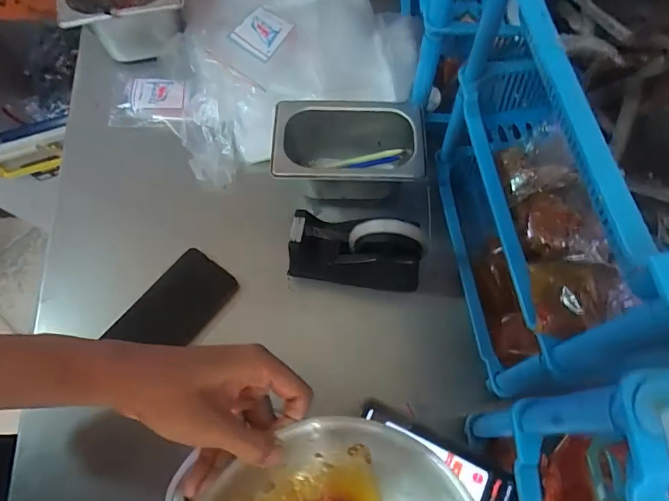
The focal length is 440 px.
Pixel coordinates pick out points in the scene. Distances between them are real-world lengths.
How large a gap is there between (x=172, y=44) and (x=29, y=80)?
109.2cm

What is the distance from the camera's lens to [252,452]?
28.2cm

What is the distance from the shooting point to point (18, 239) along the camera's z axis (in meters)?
1.430

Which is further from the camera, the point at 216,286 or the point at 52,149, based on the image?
the point at 52,149

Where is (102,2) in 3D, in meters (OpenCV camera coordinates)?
(-0.361, -0.388, 0.701)

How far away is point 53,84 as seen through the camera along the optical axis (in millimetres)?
1455

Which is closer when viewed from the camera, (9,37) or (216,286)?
(216,286)

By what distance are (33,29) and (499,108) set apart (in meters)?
1.446

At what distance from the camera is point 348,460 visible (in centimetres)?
33.0

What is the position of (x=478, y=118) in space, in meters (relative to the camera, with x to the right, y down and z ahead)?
(0.144, -0.132, 0.428)

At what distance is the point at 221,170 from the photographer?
588 mm

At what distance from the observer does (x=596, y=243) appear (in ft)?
1.127

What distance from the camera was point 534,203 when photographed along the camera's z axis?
387mm

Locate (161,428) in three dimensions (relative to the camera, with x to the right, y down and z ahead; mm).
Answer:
(-106, 110, 274)

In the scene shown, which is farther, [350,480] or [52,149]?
[52,149]

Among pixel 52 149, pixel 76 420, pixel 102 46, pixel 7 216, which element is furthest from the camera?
pixel 7 216

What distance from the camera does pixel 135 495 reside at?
463 millimetres

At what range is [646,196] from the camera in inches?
10.03

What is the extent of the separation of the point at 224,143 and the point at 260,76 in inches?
4.36

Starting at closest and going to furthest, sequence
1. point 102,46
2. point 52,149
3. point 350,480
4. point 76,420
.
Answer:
point 350,480
point 76,420
point 102,46
point 52,149

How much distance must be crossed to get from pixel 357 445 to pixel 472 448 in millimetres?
162

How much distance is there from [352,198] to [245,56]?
251mm

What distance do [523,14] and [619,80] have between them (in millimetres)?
141
